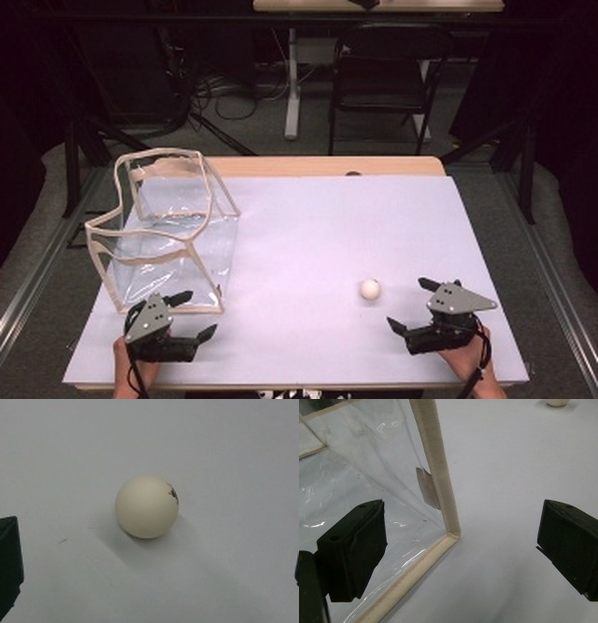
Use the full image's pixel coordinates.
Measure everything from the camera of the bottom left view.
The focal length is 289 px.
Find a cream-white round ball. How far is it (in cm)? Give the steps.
Pixel: (146, 507)
Endpoints: (115, 507), (179, 507)
Span in pixels = 179 - 115 = 64 px
True span: about 3.8 cm
Depth = focal length * true span / span in pixels = 289 * 3.8 / 64 = 17.2 cm
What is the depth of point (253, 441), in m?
0.280
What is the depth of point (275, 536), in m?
0.202
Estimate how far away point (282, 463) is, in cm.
26.2
